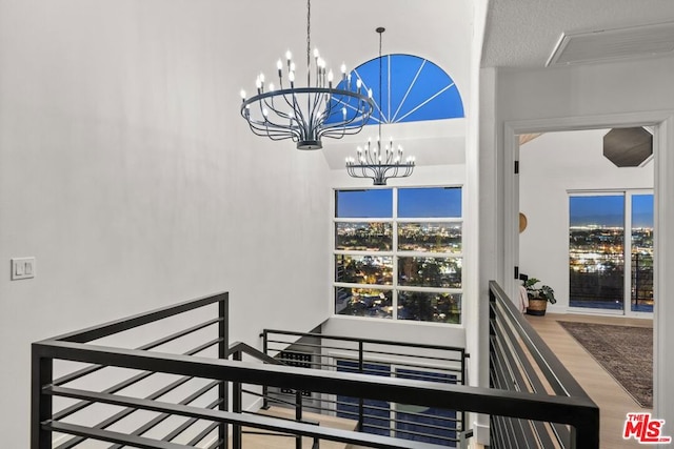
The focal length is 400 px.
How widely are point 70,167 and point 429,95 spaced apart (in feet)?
16.1

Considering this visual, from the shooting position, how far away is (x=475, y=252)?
10.8ft

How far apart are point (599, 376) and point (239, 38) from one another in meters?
4.81

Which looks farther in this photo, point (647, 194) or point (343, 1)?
point (647, 194)

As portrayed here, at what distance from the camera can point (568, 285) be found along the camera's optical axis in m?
7.18

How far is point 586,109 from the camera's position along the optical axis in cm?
288

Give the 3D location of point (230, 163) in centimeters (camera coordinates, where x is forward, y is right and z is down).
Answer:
(408, -109, -62)

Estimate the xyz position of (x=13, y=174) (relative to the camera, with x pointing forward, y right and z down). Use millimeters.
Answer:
(2096, -1697, -265)

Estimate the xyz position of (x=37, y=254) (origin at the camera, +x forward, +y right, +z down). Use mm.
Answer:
(2242, -1680, 171)

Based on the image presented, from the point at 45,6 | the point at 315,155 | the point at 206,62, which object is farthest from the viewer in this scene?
the point at 315,155

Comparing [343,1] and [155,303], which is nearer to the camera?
[155,303]

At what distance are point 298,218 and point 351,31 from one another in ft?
8.55

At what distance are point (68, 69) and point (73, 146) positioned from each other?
1.48 feet

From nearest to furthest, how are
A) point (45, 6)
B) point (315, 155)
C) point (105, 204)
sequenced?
1. point (45, 6)
2. point (105, 204)
3. point (315, 155)

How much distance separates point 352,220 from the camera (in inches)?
291

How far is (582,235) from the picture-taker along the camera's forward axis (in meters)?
7.25

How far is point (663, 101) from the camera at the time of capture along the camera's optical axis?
275 cm

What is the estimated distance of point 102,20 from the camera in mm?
2596

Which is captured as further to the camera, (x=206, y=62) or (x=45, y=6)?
(x=206, y=62)

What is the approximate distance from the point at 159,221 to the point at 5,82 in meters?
1.34

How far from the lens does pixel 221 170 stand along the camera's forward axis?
12.9 ft

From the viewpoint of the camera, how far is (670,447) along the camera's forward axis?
2.65m

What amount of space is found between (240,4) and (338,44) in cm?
146
